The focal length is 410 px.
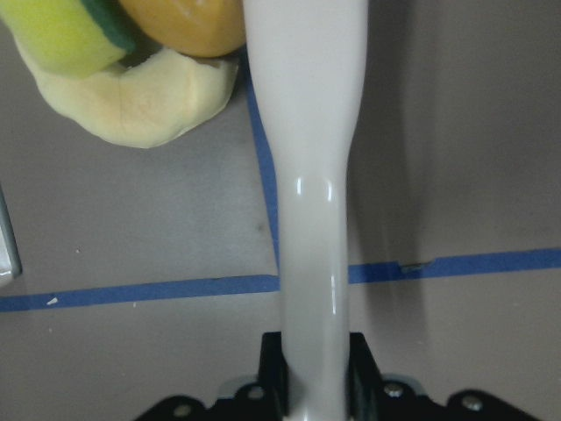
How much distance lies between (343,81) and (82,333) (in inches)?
8.22

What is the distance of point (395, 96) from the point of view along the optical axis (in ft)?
0.566

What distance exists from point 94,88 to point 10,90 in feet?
0.180

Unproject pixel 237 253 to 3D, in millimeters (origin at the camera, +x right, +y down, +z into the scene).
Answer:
(-23, 21, 206)

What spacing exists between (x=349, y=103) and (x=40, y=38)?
4.94 inches

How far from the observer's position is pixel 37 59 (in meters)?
0.167

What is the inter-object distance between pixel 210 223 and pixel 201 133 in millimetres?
44

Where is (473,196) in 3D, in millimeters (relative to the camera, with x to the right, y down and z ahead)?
(84, -7, 178)

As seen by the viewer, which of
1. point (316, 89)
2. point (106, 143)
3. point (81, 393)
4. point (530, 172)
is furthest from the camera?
point (81, 393)

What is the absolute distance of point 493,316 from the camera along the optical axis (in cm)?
19.2

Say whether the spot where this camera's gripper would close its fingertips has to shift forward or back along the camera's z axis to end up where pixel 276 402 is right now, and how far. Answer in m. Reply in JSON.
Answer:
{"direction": "back", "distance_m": 0.044}

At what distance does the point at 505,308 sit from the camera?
0.189 m

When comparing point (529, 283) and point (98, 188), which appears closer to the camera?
point (529, 283)

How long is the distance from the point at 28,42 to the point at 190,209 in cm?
9.6

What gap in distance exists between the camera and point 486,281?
0.188m

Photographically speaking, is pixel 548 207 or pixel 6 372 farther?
pixel 6 372

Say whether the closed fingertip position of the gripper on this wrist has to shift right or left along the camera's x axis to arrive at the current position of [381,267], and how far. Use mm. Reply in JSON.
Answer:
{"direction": "right", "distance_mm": 36}

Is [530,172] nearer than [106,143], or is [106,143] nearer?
[530,172]

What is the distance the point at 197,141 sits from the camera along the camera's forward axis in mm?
193

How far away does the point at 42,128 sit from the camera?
0.675 feet

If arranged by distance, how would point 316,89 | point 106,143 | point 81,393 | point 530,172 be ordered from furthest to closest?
1. point 81,393
2. point 106,143
3. point 530,172
4. point 316,89

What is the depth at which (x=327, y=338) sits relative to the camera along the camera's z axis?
0.422 feet

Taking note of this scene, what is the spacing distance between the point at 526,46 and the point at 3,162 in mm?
254

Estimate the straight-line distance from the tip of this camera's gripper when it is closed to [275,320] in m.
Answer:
0.054

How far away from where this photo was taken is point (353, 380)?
5.43 inches

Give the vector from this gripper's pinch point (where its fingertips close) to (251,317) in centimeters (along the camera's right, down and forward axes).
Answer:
(-2.8, -0.2, 5.4)

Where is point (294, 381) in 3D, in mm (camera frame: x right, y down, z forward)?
(4, 54, 130)
